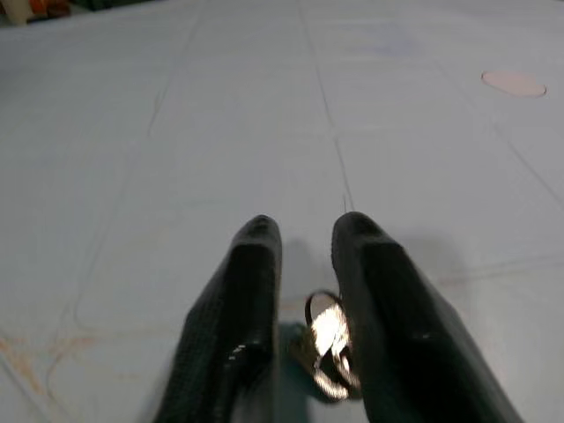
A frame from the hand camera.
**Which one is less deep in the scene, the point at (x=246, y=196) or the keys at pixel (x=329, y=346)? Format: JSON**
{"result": "keys at pixel (x=329, y=346)"}

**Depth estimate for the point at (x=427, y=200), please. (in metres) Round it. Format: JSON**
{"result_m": 0.17}

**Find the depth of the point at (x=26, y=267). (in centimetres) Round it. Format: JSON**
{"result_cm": 13}

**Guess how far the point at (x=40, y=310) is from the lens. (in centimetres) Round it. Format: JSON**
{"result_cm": 12}

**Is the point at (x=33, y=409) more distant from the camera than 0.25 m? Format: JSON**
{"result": false}

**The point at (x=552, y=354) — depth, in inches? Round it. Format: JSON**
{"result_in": 5}

